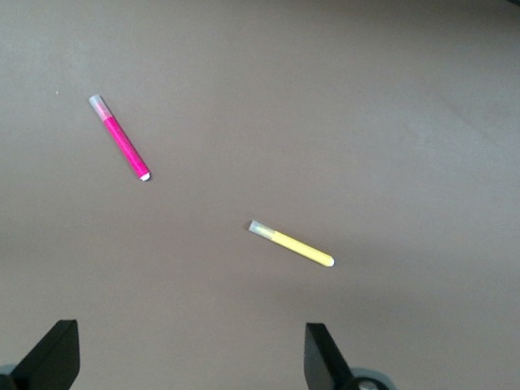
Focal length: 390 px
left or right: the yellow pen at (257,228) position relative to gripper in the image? Right.
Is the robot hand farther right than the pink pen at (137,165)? Yes.
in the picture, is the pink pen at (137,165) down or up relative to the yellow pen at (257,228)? Up.
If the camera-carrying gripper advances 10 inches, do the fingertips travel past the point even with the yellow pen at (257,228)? No.
